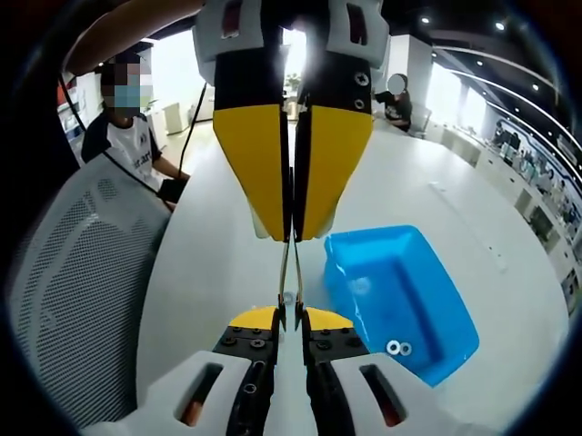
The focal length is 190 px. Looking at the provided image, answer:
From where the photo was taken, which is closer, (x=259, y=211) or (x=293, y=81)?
(x=259, y=211)

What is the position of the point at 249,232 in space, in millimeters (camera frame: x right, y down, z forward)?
(-59, 13, 256)

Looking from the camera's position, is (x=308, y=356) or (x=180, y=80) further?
(x=180, y=80)

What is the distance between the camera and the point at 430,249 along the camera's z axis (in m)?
0.17

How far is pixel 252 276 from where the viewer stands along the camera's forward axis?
20.5 centimetres

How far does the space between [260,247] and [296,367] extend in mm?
148

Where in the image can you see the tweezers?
[299,271]

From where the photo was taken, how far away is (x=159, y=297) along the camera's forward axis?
0.17 m

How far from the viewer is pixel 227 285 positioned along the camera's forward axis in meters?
0.19

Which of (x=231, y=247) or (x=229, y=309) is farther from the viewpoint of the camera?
(x=231, y=247)

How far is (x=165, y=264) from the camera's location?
0.667 ft

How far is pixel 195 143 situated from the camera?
259.0 centimetres

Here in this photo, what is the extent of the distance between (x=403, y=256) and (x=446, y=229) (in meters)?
0.16

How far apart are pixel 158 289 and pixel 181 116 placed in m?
4.11

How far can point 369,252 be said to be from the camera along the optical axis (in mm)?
205

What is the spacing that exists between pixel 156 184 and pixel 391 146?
0.98m

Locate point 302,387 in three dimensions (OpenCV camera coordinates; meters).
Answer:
(0.008, 0.142, 0.119)

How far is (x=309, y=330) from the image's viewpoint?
0.257 feet
